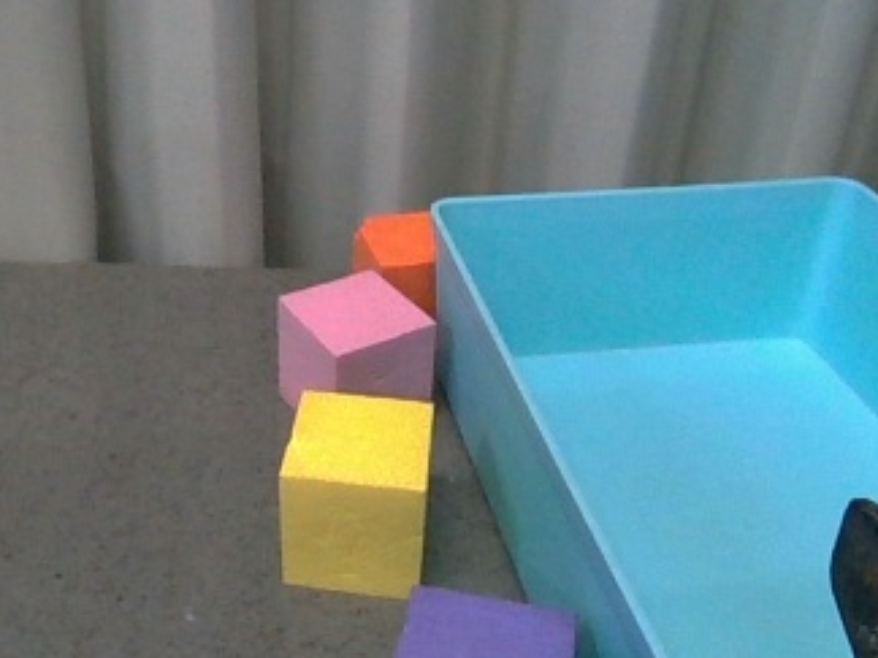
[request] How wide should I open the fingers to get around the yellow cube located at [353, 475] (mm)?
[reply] 58 millimeters
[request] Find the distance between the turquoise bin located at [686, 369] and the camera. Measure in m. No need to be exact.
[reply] Close to 0.60 meters.
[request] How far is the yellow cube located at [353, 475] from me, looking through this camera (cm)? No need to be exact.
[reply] Roughly 43 centimeters from the viewpoint.
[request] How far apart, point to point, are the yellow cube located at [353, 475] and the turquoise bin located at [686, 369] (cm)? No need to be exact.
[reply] About 27 centimeters, straight-line.
